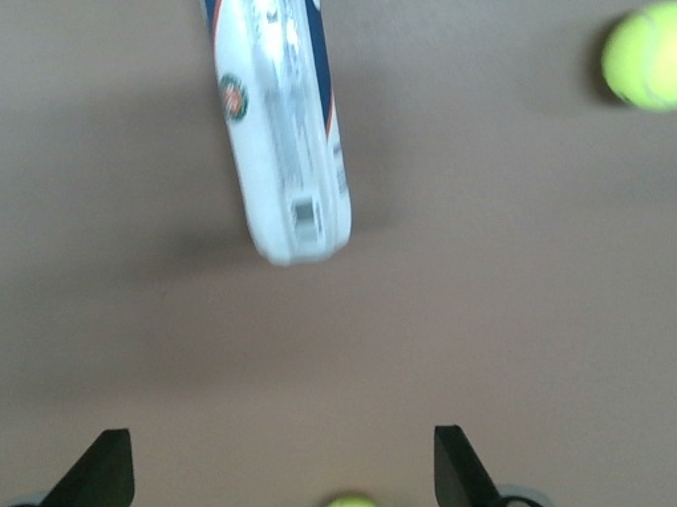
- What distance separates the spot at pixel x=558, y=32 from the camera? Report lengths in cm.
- 36.5 cm.
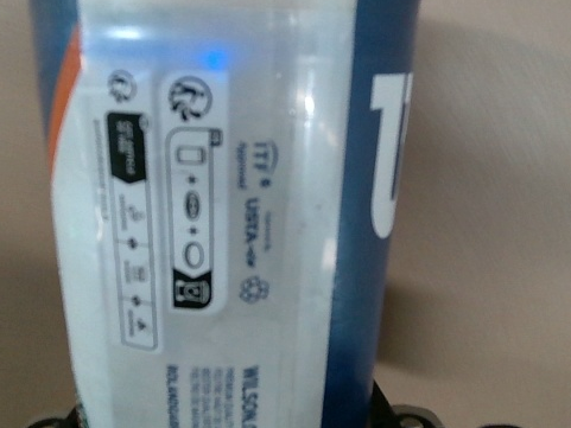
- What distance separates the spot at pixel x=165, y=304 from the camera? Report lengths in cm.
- 7.7 cm.
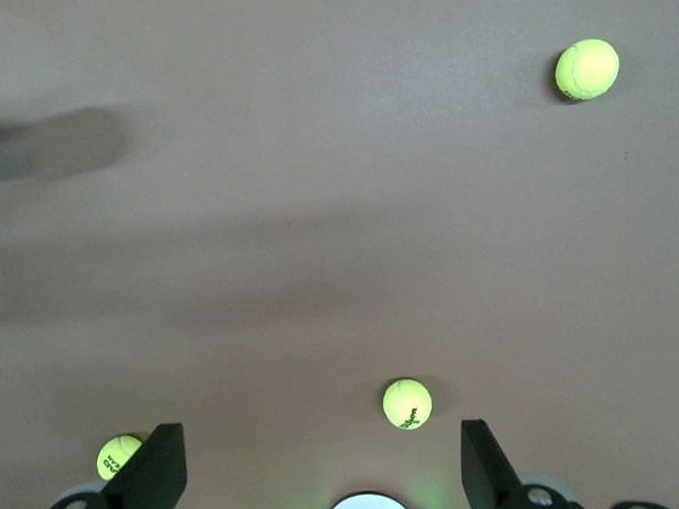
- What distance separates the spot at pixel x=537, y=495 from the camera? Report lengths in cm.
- 10.2 cm.
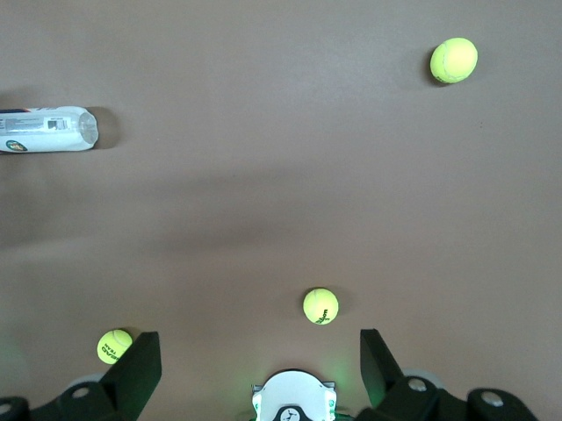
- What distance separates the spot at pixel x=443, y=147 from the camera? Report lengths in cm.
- 60.3 cm.
